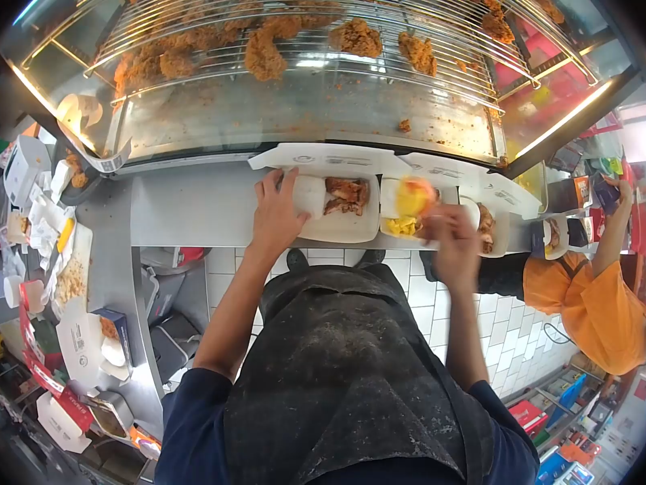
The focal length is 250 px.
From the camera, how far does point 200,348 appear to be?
0.340 meters

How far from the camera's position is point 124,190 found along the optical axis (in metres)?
0.473

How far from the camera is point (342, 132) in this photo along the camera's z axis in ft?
1.276

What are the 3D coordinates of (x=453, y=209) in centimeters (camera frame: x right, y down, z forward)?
(18.0, -4.6, 31.0)

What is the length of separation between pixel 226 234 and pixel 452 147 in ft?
1.645

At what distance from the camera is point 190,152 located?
369 millimetres

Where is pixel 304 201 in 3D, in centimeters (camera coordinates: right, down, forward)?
(-3.6, -7.9, 47.0)

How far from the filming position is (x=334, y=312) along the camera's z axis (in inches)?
13.31

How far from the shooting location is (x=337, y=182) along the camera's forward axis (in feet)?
1.649

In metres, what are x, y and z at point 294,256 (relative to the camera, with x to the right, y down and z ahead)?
(-0.149, 0.073, 1.283)

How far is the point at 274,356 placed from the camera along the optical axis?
0.267 meters

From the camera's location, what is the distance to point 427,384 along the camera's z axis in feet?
0.650

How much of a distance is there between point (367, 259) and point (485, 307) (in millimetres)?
981

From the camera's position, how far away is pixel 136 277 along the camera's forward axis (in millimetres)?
506

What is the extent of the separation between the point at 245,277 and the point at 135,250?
15.08 inches

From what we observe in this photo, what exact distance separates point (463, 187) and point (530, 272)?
0.464 meters
